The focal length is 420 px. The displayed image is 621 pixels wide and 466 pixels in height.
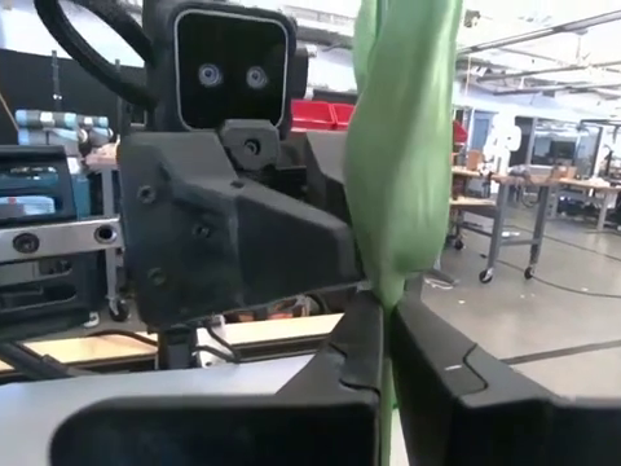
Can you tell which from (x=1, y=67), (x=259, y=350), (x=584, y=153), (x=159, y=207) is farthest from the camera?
(x=584, y=153)

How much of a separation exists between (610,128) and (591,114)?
11.53 inches

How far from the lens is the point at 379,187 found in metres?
0.096

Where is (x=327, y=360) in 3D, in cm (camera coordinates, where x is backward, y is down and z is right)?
(-6.8, 2.1, 0.3)

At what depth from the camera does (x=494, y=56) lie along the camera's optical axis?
5.245 m

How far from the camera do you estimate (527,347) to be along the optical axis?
2.560 meters

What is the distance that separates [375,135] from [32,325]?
121 mm

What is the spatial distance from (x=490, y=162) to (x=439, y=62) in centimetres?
392.4

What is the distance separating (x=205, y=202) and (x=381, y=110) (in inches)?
2.00

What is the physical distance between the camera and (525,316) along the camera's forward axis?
301.0 centimetres

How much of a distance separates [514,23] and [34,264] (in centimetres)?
595.5

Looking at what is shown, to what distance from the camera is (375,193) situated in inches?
3.80

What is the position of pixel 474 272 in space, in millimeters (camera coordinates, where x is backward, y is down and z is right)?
(-3924, 384, 1594)

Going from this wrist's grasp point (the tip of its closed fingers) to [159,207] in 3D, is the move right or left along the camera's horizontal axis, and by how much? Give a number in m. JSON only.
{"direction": "left", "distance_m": 0.064}

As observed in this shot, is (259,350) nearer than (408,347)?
No

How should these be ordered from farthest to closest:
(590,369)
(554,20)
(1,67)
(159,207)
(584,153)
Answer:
(584,153) > (554,20) > (1,67) > (590,369) > (159,207)

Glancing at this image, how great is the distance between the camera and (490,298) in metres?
3.341

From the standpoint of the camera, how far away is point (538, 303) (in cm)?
326.6

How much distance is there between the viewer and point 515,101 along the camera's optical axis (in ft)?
17.357

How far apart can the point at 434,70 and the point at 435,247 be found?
0.040m

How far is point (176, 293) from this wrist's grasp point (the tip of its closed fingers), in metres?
0.063

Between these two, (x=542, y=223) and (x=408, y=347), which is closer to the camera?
(x=408, y=347)

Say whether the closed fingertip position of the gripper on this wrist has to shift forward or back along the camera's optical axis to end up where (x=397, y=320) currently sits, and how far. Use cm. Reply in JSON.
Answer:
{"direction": "back", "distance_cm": 2.1}

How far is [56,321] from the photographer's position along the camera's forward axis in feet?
0.460

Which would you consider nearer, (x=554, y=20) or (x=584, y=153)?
(x=554, y=20)

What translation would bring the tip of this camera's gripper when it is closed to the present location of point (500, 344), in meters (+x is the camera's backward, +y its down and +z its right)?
(-2.479, 0.706, 1.206)

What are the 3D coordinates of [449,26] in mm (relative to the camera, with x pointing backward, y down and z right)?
(-87, -44, 30)
